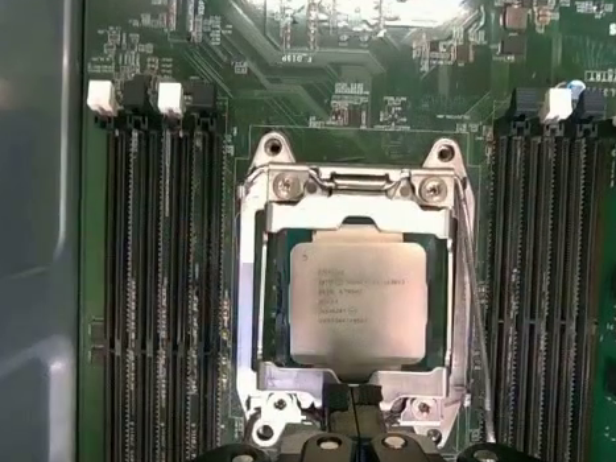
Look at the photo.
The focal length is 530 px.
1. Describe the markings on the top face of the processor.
It has several lines of small, faint printed text.
2. Is the silver-grey square cpu seen at (356,302) less than 40 cm from the camera? Write 1 for yes and 0 for no.
1
3. Estimate the distance that separates the silver-grey square cpu seen at (356,302) and the spot seen at (354,190). Reply in plain English.
Straight-line distance, the silver-grey square cpu seen at (356,302) to the spot seen at (354,190): 3.5 cm.
4. How far is the spot at pixel (326,163) from me, looking through this camera? Answer in a sentence.
The spot at pixel (326,163) appears at a camera distance of 16.9 cm.
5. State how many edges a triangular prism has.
Nine edges
6. Please report the distance between the lens and the spot seen at (354,190). Answer in a sentence.
Looking through the camera, the spot seen at (354,190) is about 16.4 cm away.
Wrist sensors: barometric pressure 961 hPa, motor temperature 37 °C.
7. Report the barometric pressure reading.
The barometric pressure is 961 hPa.
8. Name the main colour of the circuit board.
The circuit board is green.
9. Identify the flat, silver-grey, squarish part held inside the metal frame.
It is a computer processor, or CPU.
